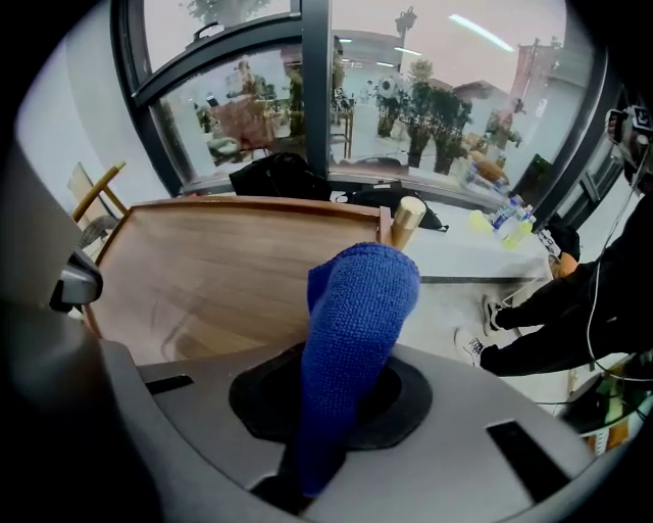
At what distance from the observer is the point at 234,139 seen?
3.419 ft

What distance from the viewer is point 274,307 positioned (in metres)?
0.12

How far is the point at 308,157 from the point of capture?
533 millimetres

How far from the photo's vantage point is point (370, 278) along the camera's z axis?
6.0 cm

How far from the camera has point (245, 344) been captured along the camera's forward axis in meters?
0.11

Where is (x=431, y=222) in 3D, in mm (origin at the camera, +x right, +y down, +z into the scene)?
(388, -151, 551)

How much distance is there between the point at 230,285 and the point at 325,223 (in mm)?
121

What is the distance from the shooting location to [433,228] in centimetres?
55.9

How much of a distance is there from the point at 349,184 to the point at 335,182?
65mm

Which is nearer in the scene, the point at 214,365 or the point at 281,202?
the point at 214,365

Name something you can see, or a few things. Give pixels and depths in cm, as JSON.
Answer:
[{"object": "raised corner post", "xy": [408, 220], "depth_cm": 12.8}, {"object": "blue cloth", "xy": [358, 327], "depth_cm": 5.2}]

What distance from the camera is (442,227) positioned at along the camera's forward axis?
562 millimetres

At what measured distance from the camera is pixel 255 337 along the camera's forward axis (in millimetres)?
111

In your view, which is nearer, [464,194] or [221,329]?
[221,329]

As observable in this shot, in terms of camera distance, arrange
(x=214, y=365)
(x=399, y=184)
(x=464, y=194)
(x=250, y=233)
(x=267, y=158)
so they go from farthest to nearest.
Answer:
(x=464, y=194), (x=399, y=184), (x=267, y=158), (x=250, y=233), (x=214, y=365)

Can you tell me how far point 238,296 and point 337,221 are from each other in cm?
13.0

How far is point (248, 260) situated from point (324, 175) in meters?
0.57

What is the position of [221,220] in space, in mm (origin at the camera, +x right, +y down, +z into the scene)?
(-154, -54, 180)
